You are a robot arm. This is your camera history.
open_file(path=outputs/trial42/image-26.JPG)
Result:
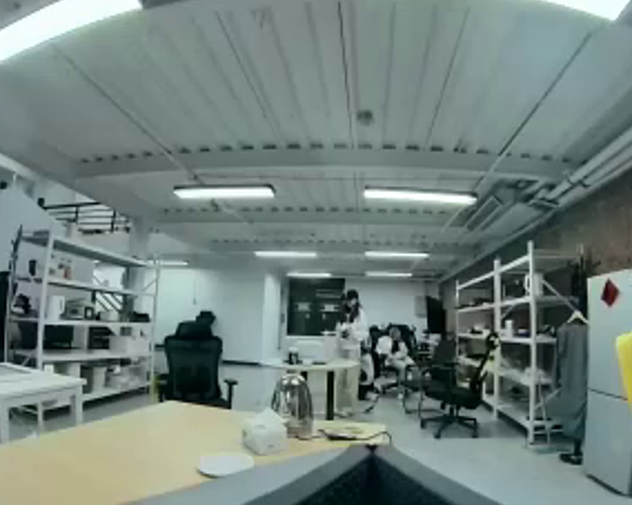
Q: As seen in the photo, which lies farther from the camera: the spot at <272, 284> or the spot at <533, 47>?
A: the spot at <272, 284>
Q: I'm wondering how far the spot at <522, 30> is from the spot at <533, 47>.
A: around 17 centimetres
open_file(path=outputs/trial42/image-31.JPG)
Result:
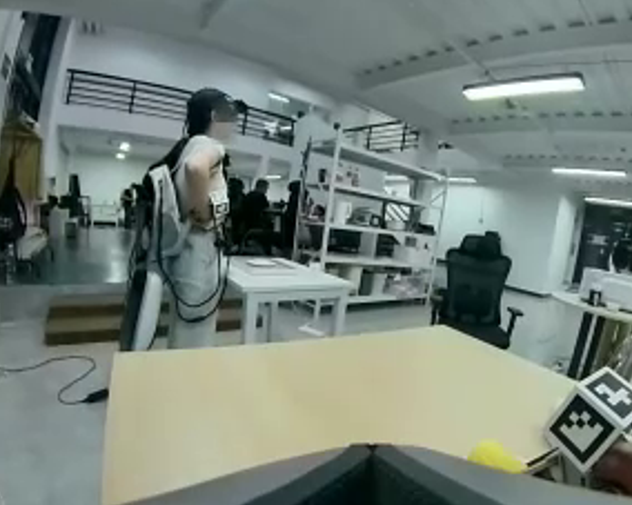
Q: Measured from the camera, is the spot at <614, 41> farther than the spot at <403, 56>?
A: no
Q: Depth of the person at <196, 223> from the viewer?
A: around 136 centimetres
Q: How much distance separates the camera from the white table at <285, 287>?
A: around 144 centimetres
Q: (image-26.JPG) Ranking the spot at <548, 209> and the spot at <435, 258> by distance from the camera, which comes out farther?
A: the spot at <435, 258>
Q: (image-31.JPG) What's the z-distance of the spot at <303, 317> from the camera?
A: around 340 centimetres
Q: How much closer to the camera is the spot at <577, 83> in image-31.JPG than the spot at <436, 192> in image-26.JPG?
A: 118 centimetres
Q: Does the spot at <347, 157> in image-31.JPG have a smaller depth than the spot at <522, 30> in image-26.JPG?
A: no
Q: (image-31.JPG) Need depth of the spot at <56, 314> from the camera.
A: around 231 centimetres
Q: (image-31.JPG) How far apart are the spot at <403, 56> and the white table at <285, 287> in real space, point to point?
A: around 287 centimetres
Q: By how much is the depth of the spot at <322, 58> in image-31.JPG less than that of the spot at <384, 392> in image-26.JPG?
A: 148 centimetres
